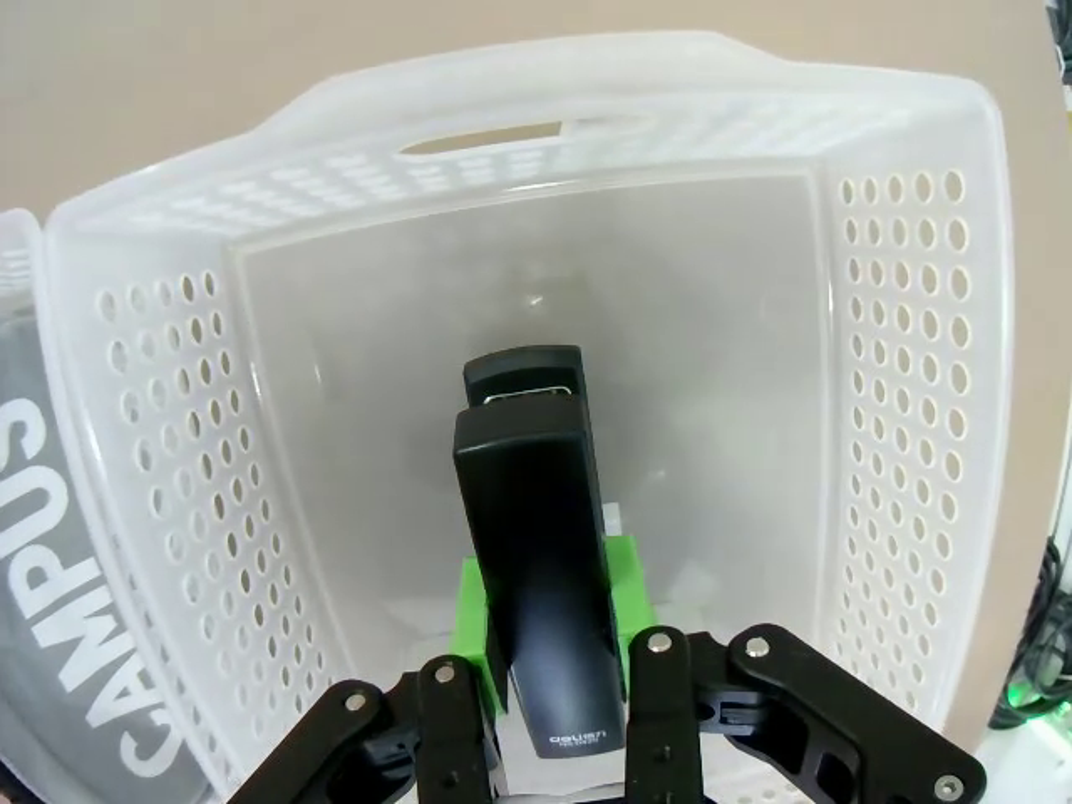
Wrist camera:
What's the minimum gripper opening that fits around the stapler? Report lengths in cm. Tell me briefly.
Best guess: 2.6 cm.

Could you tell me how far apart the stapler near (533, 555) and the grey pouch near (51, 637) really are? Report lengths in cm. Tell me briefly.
roughly 17.4 cm

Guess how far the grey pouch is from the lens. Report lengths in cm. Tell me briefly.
Depth: 14.8 cm.

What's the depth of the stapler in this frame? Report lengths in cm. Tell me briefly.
12.2 cm.

